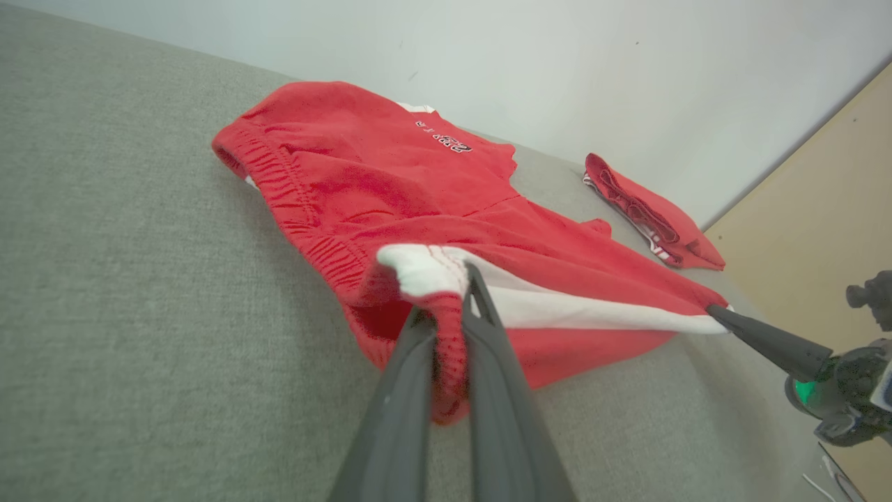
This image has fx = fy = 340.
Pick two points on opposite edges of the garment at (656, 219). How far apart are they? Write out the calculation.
Physical size ~ 21.9 cm
Edges: (590, 153), (703, 267)
Size in the image = sqrt((703 - 590)**2 + (267 - 153)**2) = 161 px
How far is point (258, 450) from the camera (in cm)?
11.7
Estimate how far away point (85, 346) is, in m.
0.111
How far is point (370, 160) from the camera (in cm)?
23.7
